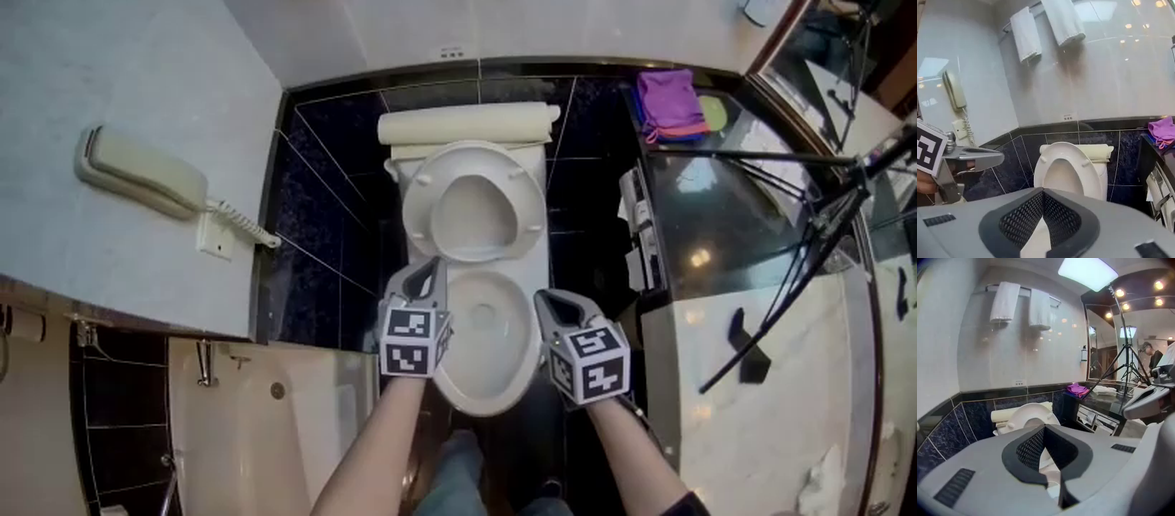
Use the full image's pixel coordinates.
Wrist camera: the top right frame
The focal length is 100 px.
Taking depth into account, the spot at pixel (966, 173) and the seat at (1066, 166) are 397 mm apart.
The distance between the lens and the seat at (1066, 166) is 444 mm.
In this image, the depth of the spot at pixel (1112, 60) is roughly 387 mm.
